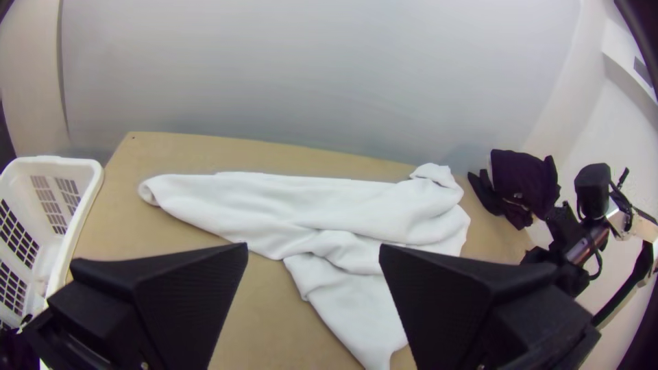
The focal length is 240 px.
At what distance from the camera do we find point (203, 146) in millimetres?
428

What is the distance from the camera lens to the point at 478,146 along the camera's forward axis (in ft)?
2.55

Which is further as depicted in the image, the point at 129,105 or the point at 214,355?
the point at 129,105

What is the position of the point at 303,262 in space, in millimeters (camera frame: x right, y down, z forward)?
(-11, 94, 296)

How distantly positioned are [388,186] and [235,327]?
0.37 meters

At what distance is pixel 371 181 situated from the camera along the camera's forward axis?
50.1 cm

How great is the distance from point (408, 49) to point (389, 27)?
0.275 feet

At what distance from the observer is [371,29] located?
0.46 meters

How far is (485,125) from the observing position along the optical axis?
705mm

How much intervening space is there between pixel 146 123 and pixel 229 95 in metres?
0.26

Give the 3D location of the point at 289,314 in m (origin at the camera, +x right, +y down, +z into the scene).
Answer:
(-0.027, 0.149, 0.253)

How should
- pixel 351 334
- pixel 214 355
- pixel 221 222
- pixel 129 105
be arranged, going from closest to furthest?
pixel 214 355
pixel 351 334
pixel 221 222
pixel 129 105

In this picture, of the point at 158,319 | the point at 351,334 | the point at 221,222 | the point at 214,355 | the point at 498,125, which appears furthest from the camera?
the point at 498,125

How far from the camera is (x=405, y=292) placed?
0.271 feet

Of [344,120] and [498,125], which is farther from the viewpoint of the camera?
[498,125]

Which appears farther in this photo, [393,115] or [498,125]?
[498,125]

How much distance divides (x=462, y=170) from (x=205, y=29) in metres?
1.02

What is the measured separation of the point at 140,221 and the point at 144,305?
0.31m

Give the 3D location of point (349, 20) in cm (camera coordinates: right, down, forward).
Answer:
(8.5, -39.0, 43.9)

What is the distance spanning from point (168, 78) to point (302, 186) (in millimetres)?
433

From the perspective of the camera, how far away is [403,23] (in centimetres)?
44.8

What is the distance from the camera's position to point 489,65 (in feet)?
1.74

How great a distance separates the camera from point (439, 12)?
0.42 m
